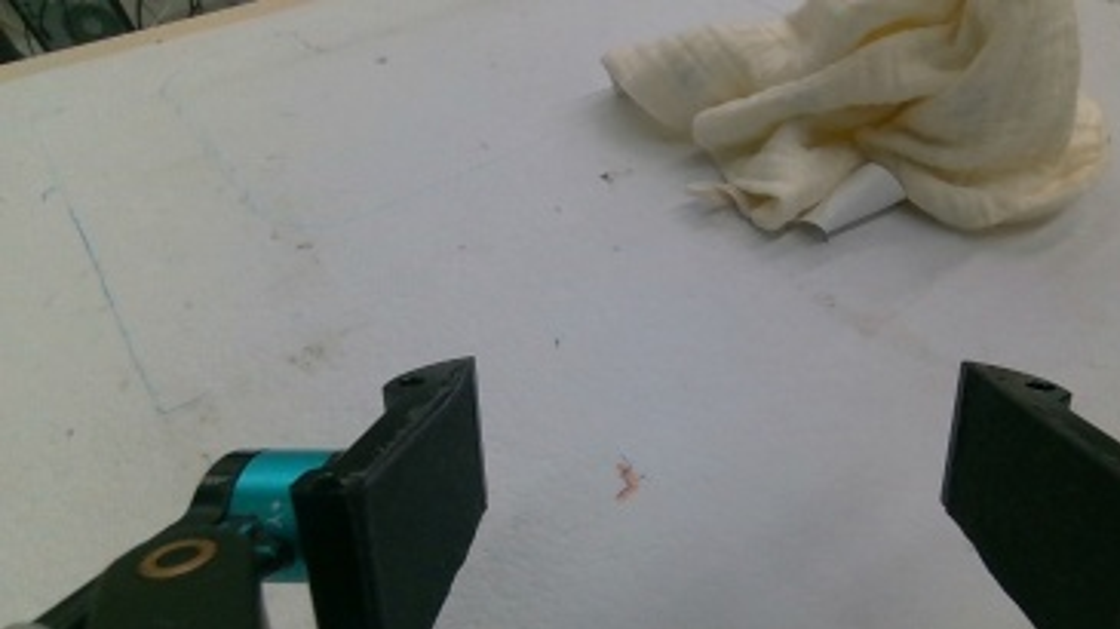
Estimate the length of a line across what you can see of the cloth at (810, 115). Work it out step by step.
Real span: about 18.1 cm
Edge pixels: (648, 115), (1100, 115)
Span in the image = 1100 - 648 = 452 px
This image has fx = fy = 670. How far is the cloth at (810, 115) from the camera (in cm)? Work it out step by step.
Distance = focal length * real span / span in the image = 670 * 18.1 / 452 = 26.8 cm
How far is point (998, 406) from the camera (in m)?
0.090
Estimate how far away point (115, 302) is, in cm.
22.1
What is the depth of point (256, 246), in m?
0.239
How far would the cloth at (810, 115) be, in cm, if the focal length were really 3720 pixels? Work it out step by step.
Distance = focal length * real span / span in the image = 3720 * 18.1 / 452 = 149.0 cm
